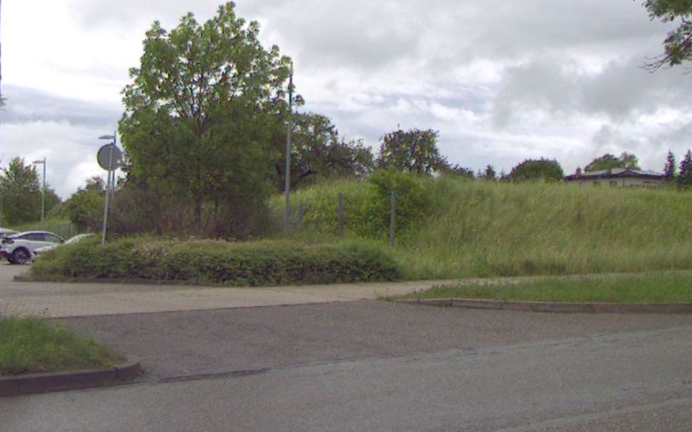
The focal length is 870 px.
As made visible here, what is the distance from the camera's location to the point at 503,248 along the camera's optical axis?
73.0 ft

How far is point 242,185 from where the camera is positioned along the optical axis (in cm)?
2320

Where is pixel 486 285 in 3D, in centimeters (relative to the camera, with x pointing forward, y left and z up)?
(1520, -222, -109)

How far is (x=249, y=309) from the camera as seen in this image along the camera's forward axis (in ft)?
39.4

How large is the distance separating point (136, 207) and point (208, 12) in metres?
5.45

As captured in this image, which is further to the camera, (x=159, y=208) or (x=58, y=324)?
(x=159, y=208)

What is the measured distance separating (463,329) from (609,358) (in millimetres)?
2342

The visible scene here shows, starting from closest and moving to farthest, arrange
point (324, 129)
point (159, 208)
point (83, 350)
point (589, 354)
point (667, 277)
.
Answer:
point (83, 350)
point (589, 354)
point (667, 277)
point (159, 208)
point (324, 129)

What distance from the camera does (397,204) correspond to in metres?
27.0

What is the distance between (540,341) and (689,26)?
1599 centimetres

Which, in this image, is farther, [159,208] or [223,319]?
[159,208]

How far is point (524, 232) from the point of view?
26424 millimetres

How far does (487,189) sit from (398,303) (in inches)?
612

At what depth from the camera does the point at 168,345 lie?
31.3 feet

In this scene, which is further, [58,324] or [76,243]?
[76,243]

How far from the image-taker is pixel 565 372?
906cm

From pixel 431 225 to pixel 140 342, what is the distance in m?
17.3

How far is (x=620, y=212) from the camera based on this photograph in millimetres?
31392

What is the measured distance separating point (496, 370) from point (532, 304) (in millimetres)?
5938

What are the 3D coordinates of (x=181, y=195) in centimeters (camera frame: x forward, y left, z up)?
(2299, 440, 53)

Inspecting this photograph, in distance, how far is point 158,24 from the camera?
21.9 m

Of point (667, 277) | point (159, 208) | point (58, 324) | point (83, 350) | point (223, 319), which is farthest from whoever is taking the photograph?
point (159, 208)

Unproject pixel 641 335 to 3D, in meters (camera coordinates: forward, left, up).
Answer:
(12.04, -3.59, -1.44)
